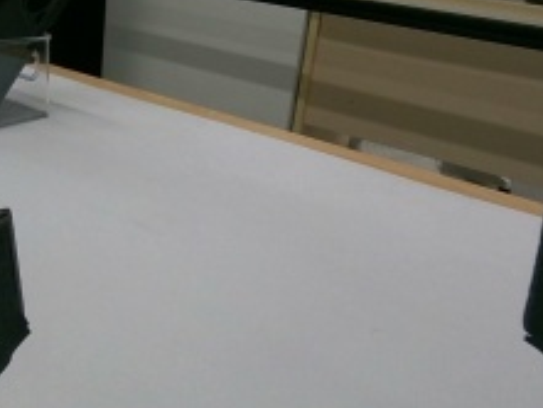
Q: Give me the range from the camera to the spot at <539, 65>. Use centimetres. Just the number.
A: 130.9
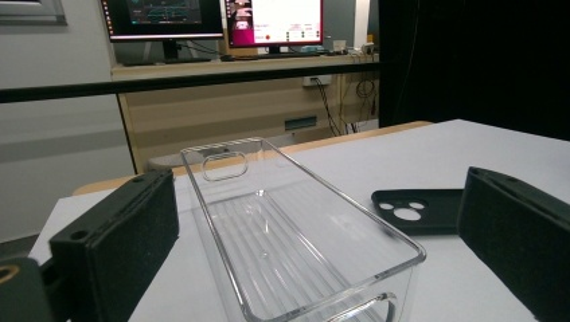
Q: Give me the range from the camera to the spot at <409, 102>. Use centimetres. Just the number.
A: 150.8
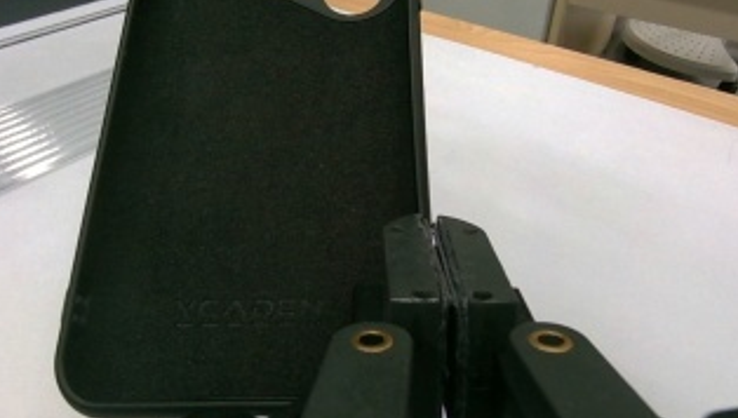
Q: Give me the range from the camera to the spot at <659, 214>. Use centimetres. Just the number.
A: 25.9
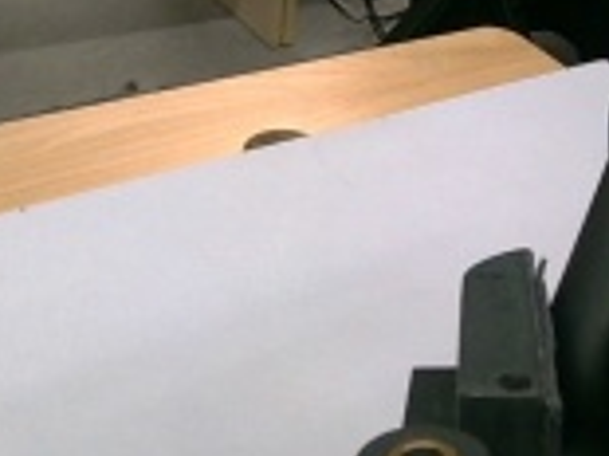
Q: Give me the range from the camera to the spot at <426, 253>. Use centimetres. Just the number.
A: 41.7
